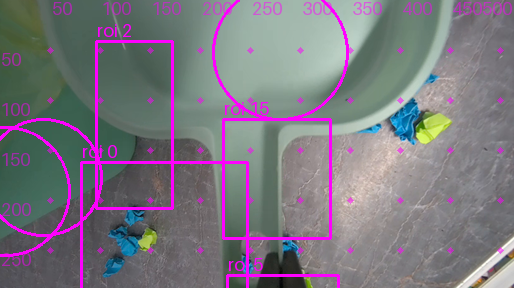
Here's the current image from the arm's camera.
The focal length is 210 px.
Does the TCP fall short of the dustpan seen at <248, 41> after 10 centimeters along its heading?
No.

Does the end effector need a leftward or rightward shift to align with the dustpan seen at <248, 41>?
The answer is left.

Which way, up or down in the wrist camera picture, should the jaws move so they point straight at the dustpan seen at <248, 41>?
Up, in its own frame.

